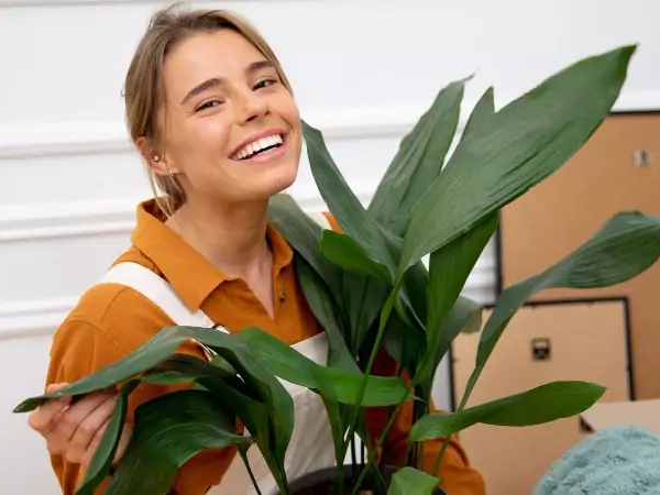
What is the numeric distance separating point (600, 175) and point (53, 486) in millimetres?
1133

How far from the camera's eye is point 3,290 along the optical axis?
126 centimetres

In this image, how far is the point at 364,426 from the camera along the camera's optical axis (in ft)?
2.20

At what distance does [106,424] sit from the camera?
574 millimetres

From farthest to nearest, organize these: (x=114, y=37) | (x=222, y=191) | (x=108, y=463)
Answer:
(x=114, y=37) → (x=222, y=191) → (x=108, y=463)

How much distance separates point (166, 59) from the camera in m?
0.83

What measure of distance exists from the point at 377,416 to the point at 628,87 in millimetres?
932

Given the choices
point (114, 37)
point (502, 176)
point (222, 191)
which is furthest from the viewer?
point (114, 37)

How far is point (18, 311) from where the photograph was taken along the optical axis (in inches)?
49.6

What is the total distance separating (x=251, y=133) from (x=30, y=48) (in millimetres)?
623

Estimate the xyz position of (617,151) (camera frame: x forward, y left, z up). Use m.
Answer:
(1.38, -0.52, 0.18)

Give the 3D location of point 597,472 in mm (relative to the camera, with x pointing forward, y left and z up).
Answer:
(829, -292, -246)

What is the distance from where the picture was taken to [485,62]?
4.65 feet

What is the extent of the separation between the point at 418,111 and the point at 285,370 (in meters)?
0.94

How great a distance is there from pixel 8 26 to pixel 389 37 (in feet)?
2.15

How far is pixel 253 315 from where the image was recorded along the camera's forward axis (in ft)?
2.90

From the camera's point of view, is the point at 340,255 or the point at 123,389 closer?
the point at 123,389

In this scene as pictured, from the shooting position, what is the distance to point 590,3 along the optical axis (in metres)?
1.44

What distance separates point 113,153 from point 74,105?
102 mm

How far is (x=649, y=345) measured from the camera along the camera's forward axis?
1389 mm

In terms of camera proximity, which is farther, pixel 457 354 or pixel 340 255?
pixel 457 354

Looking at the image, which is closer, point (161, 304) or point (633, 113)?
point (161, 304)

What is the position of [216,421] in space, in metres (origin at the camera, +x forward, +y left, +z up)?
(0.56, 0.09, -0.13)
